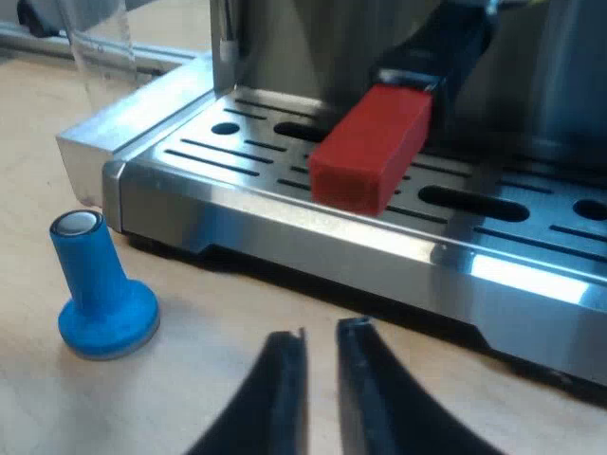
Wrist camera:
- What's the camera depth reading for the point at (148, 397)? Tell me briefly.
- Estimated at 0.28 m.
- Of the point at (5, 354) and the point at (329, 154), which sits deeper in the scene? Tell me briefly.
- The point at (5, 354), it's more distant.
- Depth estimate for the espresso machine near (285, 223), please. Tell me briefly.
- It's roughly 0.30 m from the lens.
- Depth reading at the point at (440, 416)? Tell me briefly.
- Close to 0.08 m.
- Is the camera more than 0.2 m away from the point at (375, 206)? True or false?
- False
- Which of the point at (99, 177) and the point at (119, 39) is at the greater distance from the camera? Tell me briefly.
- The more distant is the point at (119, 39).
